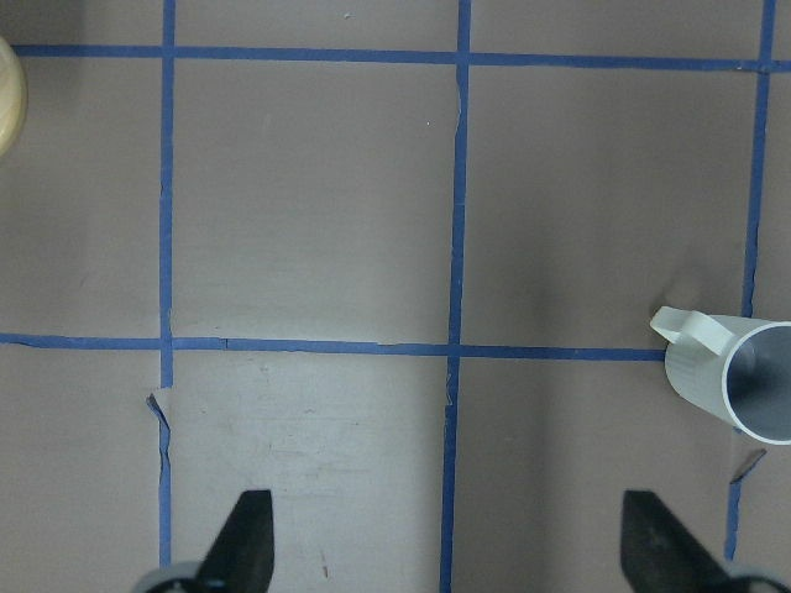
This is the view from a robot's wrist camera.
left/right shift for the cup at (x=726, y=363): 20.2 centimetres right
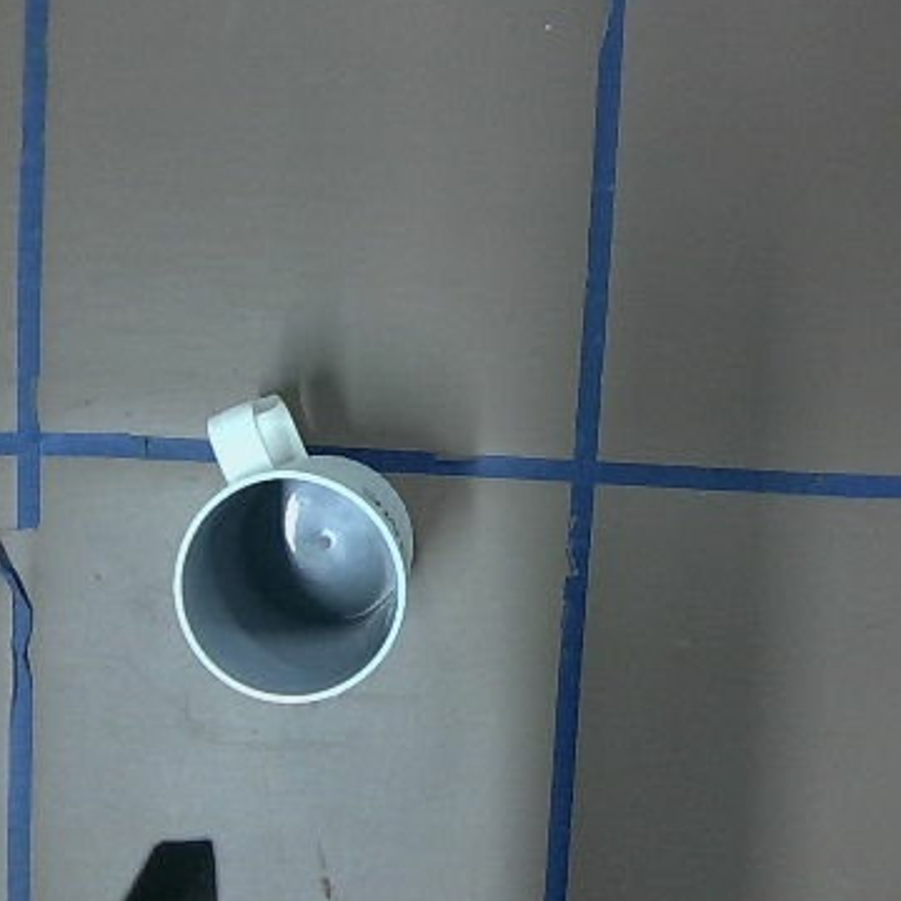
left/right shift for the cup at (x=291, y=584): 9.4 centimetres left
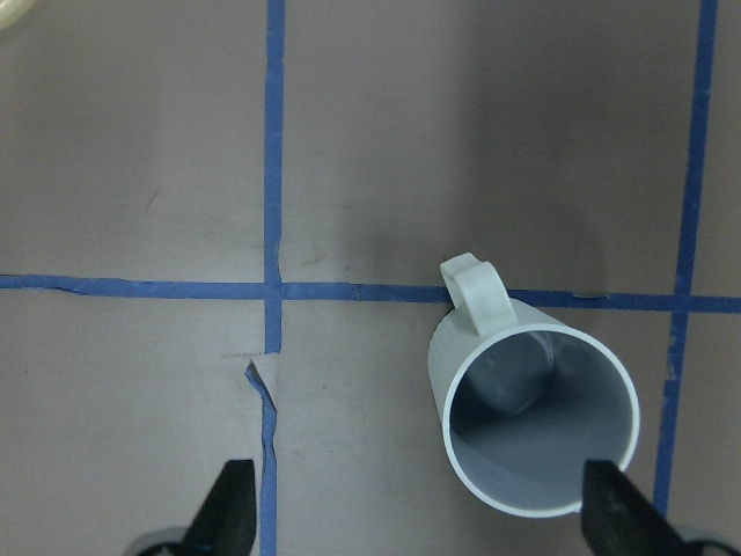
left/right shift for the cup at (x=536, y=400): 8.3 centimetres right
